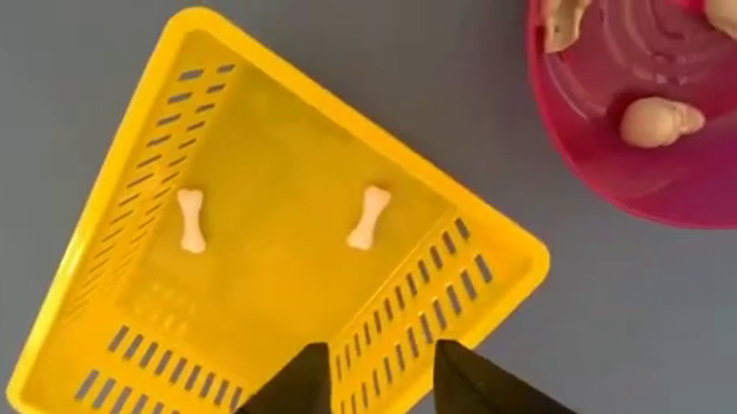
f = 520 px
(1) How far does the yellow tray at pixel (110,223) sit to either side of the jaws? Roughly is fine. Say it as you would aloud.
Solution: left by eight centimetres
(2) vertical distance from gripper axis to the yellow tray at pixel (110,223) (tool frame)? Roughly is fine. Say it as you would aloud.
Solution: up by two centimetres
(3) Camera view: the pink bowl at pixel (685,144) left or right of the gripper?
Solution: right
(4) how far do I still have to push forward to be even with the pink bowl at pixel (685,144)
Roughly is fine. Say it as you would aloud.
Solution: eight centimetres
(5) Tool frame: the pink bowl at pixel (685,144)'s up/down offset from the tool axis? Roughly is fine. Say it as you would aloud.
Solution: up by four centimetres
